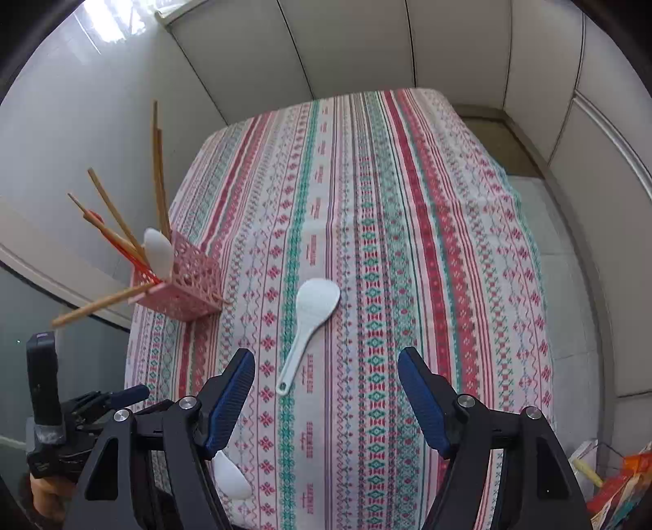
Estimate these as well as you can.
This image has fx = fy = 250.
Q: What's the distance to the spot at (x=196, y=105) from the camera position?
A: 676 millimetres.
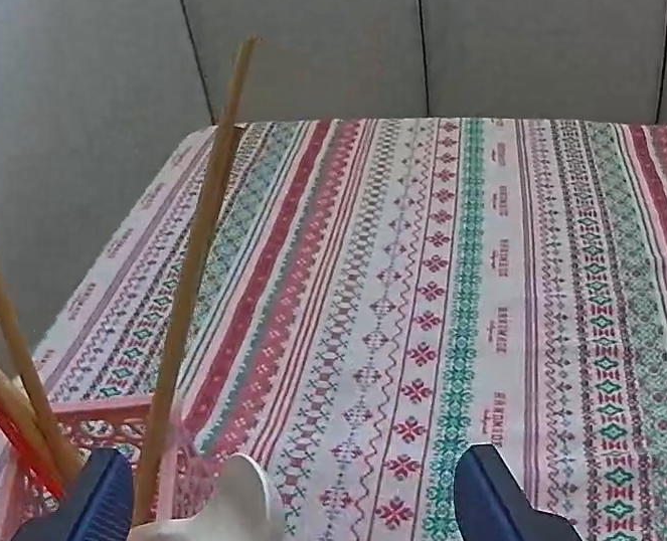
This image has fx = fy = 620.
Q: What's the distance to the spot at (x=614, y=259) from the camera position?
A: 424 millimetres.
